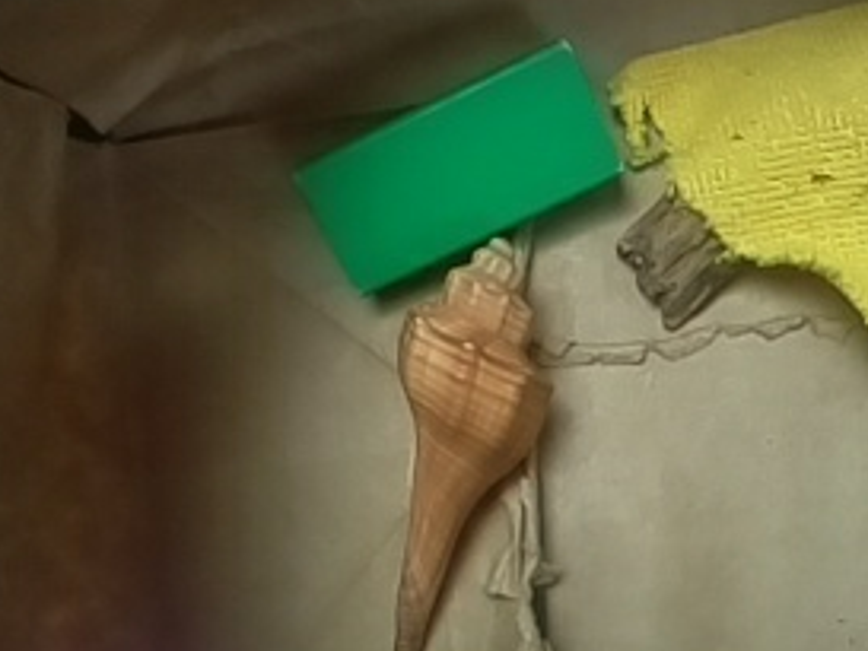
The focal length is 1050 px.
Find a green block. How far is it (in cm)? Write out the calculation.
Position in the image: (459, 163)
Edges: (325, 234), (605, 103)
Span in the image = √((605 − 325)² + (234 − 103)²) = 309 px
True span ≈ 6.2 cm
Distance = focal length × true span ÷ span in the image = 1050 × 6.2 ÷ 309 = 21.1 cm
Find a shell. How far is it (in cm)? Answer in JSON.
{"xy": [472, 442], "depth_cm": 19.5}
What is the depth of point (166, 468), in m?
0.229
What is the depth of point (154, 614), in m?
0.226
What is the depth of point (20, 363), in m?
0.204
